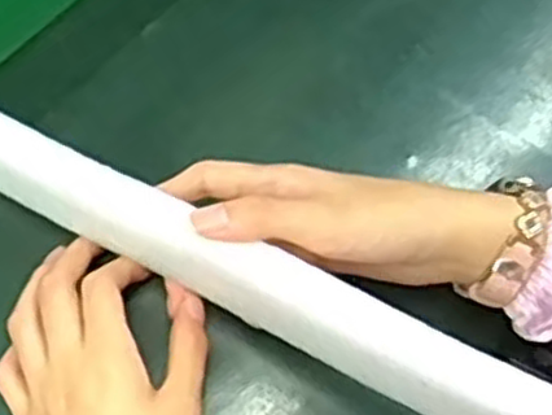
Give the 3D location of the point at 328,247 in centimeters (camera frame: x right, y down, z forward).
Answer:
(2.2, 1.7, 38.7)

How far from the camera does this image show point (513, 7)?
1.694 feet

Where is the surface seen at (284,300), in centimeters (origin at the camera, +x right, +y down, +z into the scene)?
(0.3, 3.8, 37.6)

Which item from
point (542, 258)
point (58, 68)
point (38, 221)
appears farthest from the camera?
point (58, 68)

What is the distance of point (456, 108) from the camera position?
0.498 m

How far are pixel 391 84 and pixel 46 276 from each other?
21.3 centimetres

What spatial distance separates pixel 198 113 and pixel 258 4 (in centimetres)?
7.4

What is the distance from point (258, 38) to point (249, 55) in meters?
0.011

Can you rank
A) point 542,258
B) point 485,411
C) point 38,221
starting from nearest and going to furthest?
point 485,411 < point 542,258 < point 38,221

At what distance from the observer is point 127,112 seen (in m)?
0.489

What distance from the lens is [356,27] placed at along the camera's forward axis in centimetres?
50.8

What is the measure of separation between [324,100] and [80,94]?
13.2 centimetres

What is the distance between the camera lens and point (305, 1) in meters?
0.513

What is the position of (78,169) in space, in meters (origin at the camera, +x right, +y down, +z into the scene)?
(-0.088, -0.017, 0.402)

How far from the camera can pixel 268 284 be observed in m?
0.377

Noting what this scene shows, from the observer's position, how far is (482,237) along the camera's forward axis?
40.2cm

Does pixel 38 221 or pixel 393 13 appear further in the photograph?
pixel 393 13

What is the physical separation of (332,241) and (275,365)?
0.087m

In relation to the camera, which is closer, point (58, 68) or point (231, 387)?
point (231, 387)

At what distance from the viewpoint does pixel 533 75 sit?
1.667ft

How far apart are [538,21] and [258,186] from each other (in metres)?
0.208

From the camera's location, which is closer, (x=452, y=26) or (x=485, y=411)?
(x=485, y=411)

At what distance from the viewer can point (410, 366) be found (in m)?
0.364
